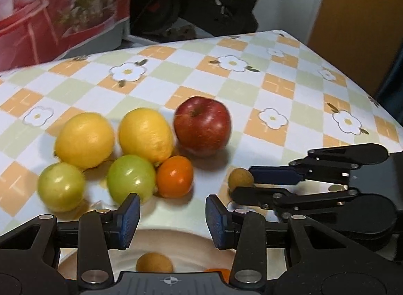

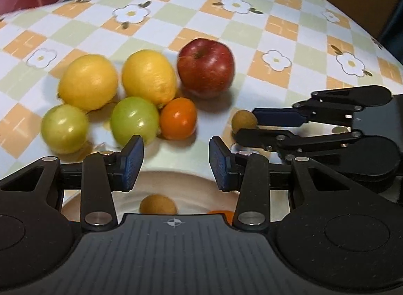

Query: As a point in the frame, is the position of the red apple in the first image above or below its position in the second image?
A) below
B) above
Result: A
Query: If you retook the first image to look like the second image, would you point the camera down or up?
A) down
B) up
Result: A
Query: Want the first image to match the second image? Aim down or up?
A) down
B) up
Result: A
